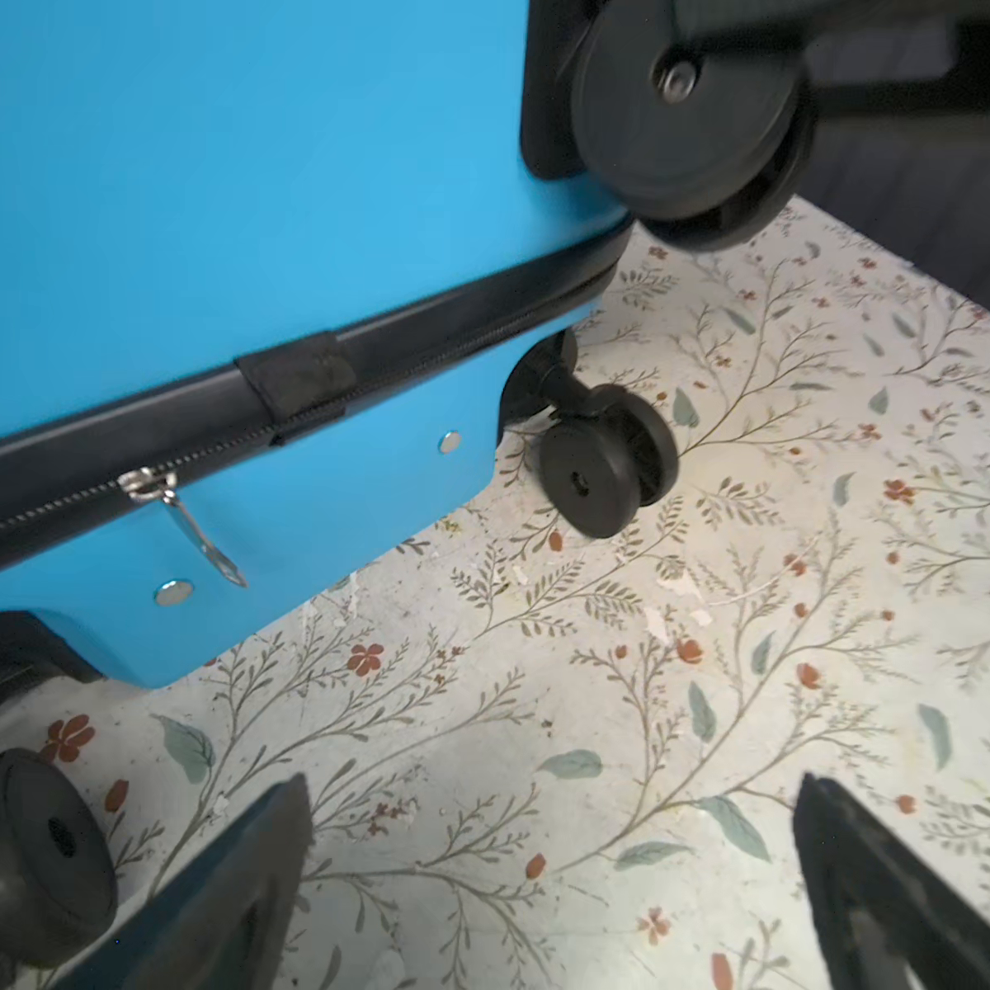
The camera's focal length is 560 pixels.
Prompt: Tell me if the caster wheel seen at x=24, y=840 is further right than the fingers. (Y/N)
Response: N.

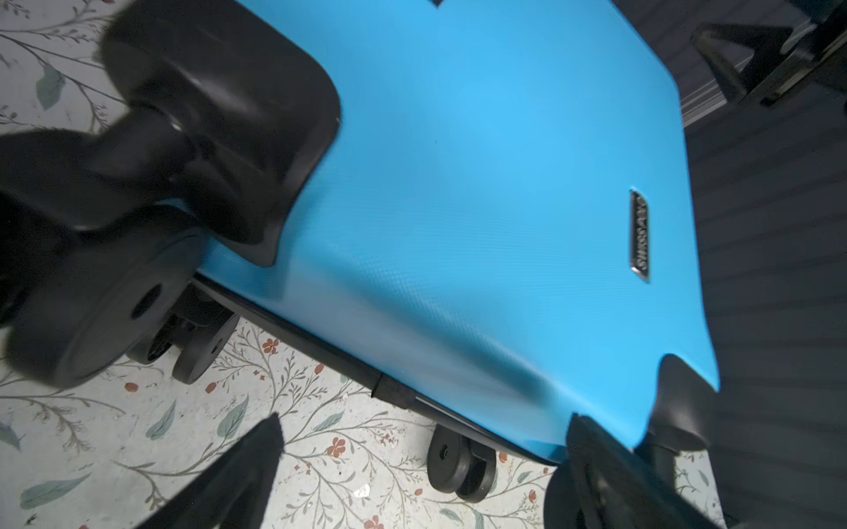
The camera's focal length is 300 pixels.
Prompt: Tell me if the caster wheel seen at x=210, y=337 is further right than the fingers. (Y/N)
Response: N.

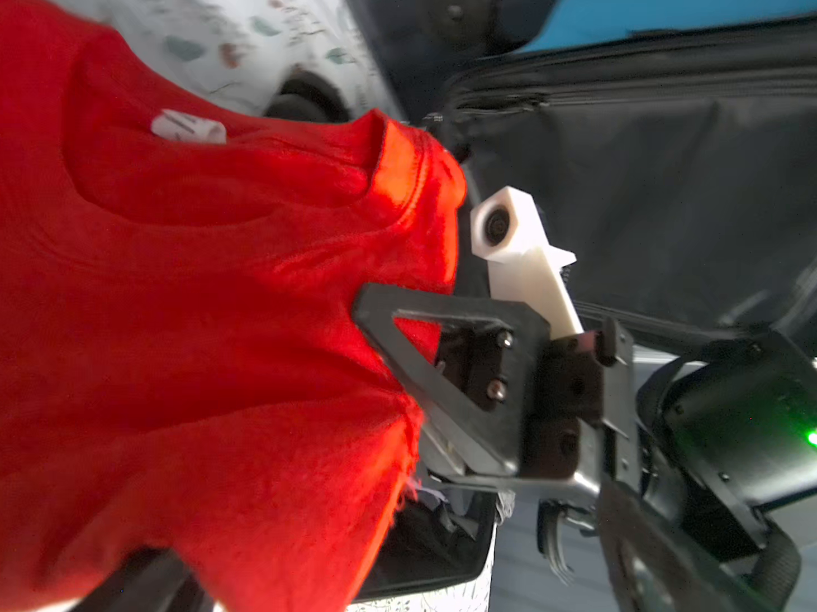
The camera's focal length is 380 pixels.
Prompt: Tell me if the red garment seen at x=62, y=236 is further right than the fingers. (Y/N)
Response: N.

